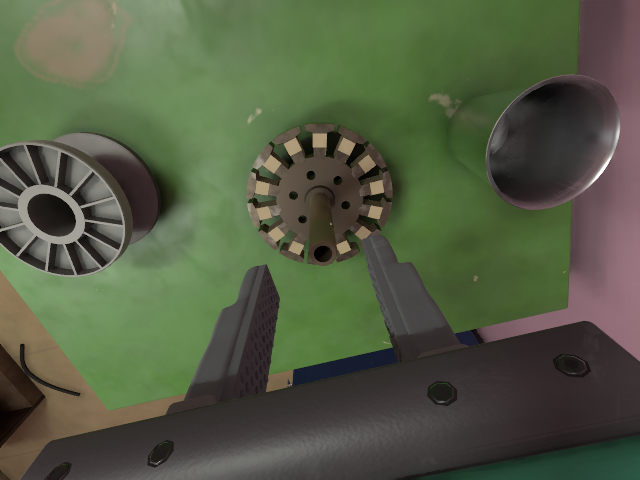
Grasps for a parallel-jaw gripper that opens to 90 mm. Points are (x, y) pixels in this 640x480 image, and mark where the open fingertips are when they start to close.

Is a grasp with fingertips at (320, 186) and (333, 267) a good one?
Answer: Yes

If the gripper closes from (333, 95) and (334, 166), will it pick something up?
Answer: No

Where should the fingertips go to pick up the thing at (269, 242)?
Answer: [[273, 221], [368, 239]]

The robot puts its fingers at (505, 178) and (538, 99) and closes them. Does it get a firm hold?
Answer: No

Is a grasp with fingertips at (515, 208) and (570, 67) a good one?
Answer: Yes

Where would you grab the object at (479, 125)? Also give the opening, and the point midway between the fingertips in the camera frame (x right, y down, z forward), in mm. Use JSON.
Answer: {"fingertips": [[492, 206], [554, 64]], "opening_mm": 90, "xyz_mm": [130, -64, 214]}

